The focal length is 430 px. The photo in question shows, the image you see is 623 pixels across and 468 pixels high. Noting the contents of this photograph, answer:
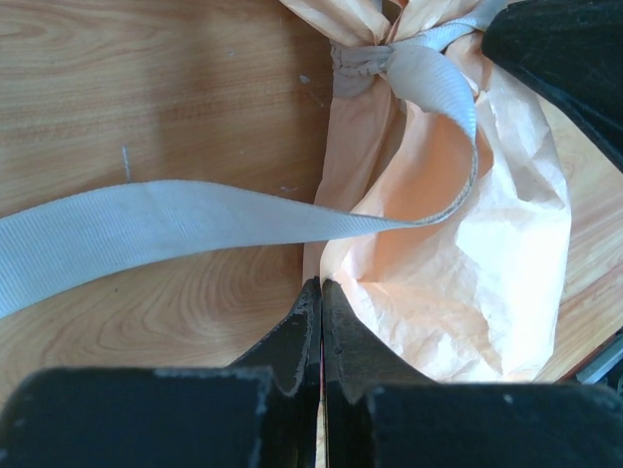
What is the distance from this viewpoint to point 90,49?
0.393 feet

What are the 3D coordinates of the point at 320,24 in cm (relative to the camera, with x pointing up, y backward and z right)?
(6.3, -13.0, 0.3)

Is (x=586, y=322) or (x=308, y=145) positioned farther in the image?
(x=586, y=322)

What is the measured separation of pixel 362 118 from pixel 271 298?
2.97 inches

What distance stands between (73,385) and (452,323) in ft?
0.415

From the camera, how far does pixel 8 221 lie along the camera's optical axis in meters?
0.117

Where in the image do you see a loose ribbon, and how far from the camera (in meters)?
(96, 235), 0.130 meters

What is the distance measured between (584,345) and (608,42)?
324 mm

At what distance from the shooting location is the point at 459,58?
12.3cm

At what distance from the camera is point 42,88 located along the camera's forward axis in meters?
0.116

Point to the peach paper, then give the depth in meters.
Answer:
(455, 285), 0.135 meters

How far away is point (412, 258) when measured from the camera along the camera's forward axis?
0.445 ft

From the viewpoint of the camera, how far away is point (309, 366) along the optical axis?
7.9 cm

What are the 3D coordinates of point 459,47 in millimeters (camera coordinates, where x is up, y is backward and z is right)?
(53, -122, 42)

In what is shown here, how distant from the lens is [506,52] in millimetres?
112

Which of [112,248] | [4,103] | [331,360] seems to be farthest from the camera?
[112,248]

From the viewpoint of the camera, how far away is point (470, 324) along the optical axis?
141 mm

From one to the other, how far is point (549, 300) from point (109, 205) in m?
0.151
